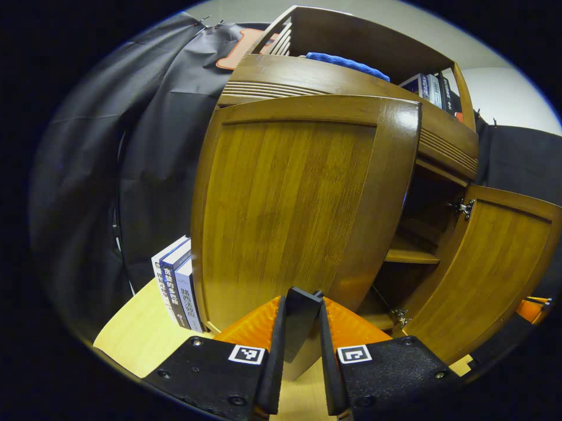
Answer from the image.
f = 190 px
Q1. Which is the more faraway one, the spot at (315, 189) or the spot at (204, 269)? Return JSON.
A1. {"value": "spot at (204, 269)"}

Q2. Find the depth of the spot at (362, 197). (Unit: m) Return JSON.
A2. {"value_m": 0.129}

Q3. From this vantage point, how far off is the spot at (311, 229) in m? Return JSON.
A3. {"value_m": 0.157}

